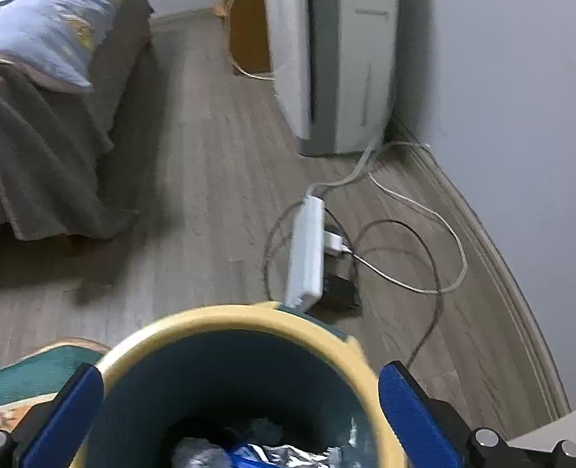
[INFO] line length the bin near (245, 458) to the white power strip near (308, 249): 358 mm
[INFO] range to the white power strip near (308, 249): 590 mm
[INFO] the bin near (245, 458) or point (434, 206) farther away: Point (434, 206)
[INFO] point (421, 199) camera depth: 781 mm
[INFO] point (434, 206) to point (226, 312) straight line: 645 mm
